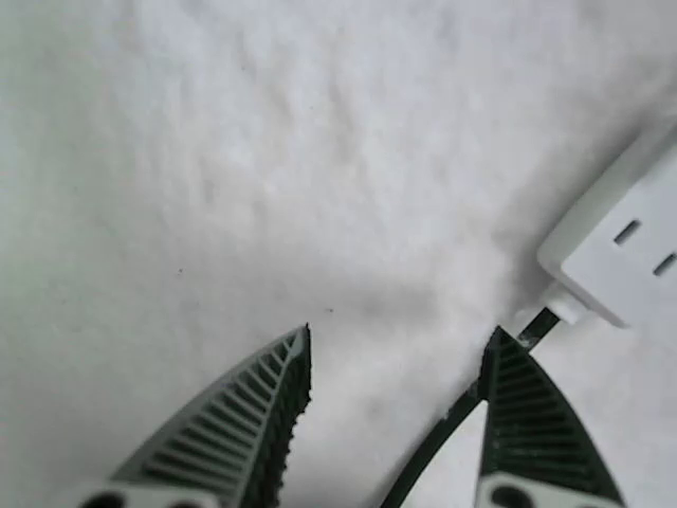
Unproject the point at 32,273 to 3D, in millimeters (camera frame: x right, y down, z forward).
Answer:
(-103, 6, 161)

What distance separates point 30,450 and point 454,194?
0.17 m

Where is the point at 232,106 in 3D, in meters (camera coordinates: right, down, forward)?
(-0.032, -0.045, 0.144)

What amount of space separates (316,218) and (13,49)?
11.1 centimetres

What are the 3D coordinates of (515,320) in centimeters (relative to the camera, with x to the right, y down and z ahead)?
(5.2, 1.9, 14.0)

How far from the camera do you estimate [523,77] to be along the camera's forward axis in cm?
13.2

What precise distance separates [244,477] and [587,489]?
0.186 ft

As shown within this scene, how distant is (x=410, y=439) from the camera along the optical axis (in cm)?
15.0

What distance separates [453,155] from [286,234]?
0.179 ft

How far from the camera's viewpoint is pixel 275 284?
149mm

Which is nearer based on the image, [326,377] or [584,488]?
[584,488]

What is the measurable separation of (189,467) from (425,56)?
11.7 centimetres

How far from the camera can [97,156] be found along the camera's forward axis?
0.15 metres

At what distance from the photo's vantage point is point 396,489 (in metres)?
0.15

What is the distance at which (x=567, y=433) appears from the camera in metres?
0.09

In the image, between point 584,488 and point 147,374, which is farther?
point 147,374

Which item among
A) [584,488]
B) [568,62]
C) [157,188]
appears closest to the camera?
[584,488]

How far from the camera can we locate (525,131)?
0.437 ft

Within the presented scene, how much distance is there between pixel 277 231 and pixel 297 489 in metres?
0.09

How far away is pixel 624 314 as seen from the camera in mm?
118

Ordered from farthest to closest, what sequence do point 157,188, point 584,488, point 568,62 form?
point 157,188
point 568,62
point 584,488

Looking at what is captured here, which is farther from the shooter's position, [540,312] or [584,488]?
[540,312]

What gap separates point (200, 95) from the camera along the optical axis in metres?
0.14
